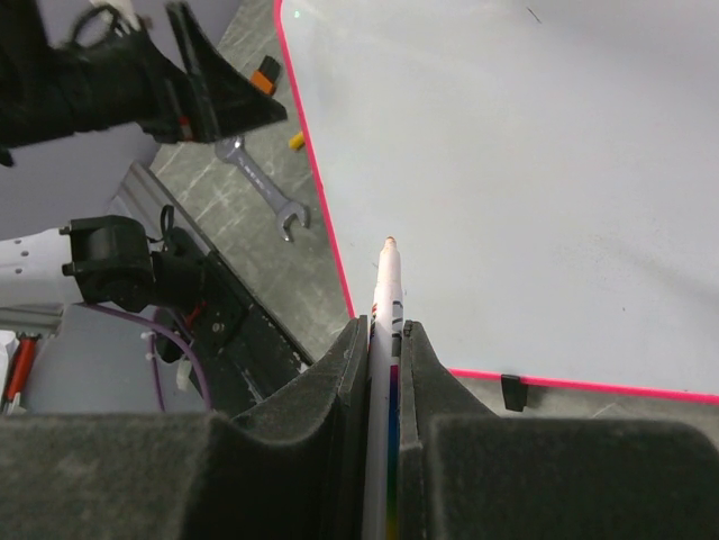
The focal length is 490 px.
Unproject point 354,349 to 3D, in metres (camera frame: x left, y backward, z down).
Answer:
(0.001, -0.112, 0.018)

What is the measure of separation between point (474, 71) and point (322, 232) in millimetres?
278

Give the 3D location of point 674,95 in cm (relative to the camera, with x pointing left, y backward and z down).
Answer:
(-15.3, -22.2, -8.5)

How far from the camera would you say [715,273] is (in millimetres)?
239

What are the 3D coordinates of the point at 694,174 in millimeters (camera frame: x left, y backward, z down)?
(-168, -228, -48)

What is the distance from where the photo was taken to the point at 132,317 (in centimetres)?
58.0

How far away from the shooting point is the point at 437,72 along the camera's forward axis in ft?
0.953

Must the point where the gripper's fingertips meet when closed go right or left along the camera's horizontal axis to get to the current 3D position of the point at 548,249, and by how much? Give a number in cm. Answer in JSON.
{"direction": "right", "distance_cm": 10.7}

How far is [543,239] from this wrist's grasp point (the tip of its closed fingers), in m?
0.176

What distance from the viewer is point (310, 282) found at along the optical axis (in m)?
0.517

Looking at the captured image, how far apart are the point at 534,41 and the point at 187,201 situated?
0.551 m

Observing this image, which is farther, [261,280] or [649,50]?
[261,280]

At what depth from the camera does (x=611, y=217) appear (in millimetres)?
259

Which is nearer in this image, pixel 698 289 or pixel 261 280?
pixel 698 289

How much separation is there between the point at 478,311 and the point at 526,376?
0.186 ft

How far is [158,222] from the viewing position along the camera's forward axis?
720 millimetres

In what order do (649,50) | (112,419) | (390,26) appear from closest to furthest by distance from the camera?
(112,419) → (649,50) → (390,26)

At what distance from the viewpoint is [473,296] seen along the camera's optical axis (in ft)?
1.090

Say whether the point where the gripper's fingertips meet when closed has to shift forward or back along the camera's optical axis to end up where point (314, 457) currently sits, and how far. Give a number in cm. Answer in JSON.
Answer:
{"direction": "back", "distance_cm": 10.2}

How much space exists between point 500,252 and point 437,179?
0.206 ft

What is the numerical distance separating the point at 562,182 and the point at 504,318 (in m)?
0.101

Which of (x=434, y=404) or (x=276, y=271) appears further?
(x=276, y=271)

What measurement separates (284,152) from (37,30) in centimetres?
29.2

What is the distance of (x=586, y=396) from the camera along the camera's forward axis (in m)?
0.331

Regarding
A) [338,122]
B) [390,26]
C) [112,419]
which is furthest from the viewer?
[338,122]

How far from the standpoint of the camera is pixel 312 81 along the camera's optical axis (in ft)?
1.149

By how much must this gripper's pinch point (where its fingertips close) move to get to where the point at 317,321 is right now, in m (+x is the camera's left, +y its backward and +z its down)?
(0.050, -0.351, 0.034)
